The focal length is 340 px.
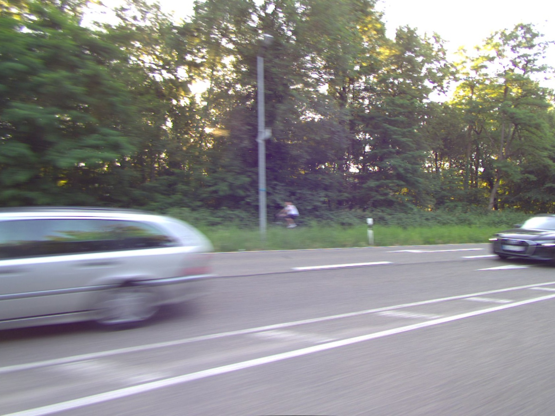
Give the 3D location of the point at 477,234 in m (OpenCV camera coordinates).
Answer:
(10.10, 1.26, 16.61)

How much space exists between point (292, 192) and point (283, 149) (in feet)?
9.26

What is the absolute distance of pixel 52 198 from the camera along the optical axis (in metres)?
15.0

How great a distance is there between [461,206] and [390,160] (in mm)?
10886

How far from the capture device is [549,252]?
30.7 ft

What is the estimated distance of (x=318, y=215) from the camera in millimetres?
20802

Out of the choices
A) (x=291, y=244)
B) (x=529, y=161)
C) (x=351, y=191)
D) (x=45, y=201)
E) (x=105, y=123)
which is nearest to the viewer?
(x=291, y=244)

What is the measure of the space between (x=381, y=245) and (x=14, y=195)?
14577 millimetres

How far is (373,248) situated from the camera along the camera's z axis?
11842mm

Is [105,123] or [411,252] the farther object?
[105,123]

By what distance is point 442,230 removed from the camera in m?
16.0

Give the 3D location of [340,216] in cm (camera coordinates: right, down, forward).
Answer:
(387, 49, 2081)

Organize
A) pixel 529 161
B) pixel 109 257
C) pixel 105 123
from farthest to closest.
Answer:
pixel 529 161 → pixel 105 123 → pixel 109 257

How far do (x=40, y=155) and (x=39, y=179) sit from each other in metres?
1.00

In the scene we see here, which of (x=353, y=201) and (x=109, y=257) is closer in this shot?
(x=109, y=257)

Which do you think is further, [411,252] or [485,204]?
[485,204]

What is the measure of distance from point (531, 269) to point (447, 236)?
783 cm

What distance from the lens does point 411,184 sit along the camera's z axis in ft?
84.0

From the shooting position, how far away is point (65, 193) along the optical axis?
15512 mm

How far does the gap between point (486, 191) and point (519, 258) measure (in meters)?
28.5

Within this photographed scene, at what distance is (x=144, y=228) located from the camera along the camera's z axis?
450 centimetres

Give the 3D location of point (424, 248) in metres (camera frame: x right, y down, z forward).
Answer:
(5.33, 1.40, 12.02)

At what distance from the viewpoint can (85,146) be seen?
1405 cm
